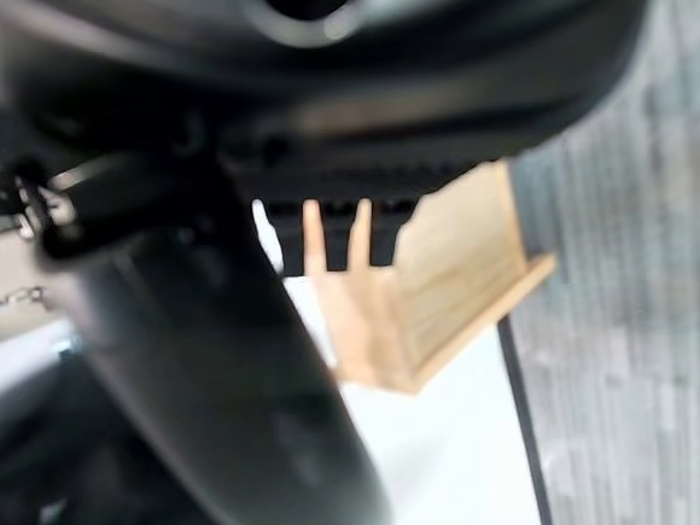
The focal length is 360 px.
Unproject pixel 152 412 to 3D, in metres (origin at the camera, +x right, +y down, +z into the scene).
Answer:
(-0.039, 0.030, 0.069)

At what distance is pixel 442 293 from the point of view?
0.499 m

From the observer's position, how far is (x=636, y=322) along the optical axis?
62.3 cm

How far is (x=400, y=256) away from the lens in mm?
455

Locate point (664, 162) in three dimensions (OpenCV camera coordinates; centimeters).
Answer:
(43.9, -13.9, 53.0)

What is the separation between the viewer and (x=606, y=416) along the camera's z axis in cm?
71.1

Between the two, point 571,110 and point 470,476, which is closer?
point 571,110

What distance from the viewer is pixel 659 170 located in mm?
537

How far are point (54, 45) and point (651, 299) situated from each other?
0.763m

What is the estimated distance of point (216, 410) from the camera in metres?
0.075

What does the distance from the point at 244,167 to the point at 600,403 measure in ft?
2.847

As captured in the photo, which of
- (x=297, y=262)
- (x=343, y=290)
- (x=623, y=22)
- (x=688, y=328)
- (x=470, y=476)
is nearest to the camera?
(x=623, y=22)

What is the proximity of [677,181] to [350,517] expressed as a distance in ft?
2.146

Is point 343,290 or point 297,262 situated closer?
point 297,262

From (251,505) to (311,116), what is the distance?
8.6 centimetres

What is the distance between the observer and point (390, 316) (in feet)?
1.431

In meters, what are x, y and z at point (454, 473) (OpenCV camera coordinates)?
(0.194, 0.394, 0.671)

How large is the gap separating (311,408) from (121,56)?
77mm

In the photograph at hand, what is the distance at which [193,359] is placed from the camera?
7.0 cm

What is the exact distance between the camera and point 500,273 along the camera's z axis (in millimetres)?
586

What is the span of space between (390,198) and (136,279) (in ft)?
0.199

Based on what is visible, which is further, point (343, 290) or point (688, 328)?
point (688, 328)

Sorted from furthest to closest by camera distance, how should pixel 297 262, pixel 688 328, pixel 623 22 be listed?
pixel 688 328 > pixel 297 262 > pixel 623 22
